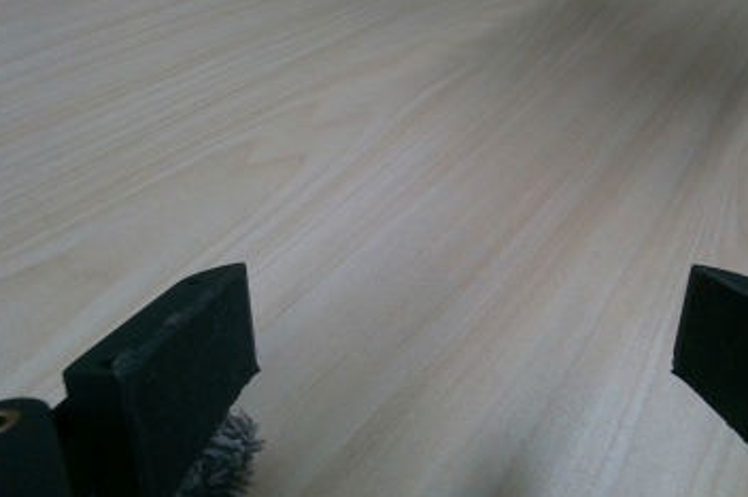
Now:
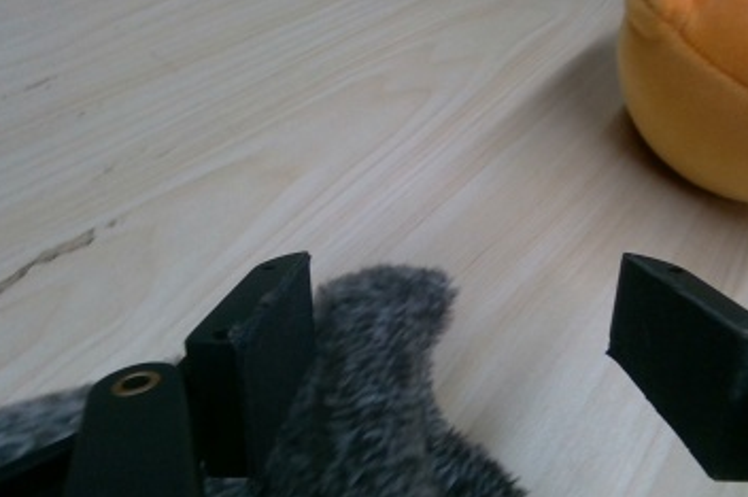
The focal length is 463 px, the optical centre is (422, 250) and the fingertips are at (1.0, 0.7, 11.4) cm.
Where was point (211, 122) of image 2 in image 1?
[24, 211]
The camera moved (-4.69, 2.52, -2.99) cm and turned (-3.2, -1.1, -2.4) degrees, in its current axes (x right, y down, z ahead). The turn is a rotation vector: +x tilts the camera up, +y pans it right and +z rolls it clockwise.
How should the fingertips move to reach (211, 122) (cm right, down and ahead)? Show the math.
In image 1: (24, 211)
Lens distortion: small
Without the rotation = (24, 211) rotated by (3.2, 1.1, 2.4) degrees = (39, 169)
Shift in x = 39 − 211 = -172 px
Pixels from centre = 39 − 422 = -383 px
Depth = (focal length × move right − pixels from centre × move ahead) ÷ shift = (463 × (-4.69) − (-383) × (-2.99)) ÷ (-172) = (-2171.47 − 1145.17) ÷ (-172) = -3316.64 ÷ (-172) = 19.3 cm
Right of the camera = (x − centre x) × depth ÷ focal length = (211 − 422) × 19.3 ÷ 463 = -8.8 cm
Down from the camera = (y − centre y) × depth ÷ focal length = (122 − 250) × 19.3 ÷ 463 = -5.3 cm
Offset = (right, down, depth) − fingertips = (-8.8, -5.3, 19.3) − (1.0, 0.7, 11.4) = (-9.8, -6.0, 7.9) cm
Would closing now pinch that exact spot? no
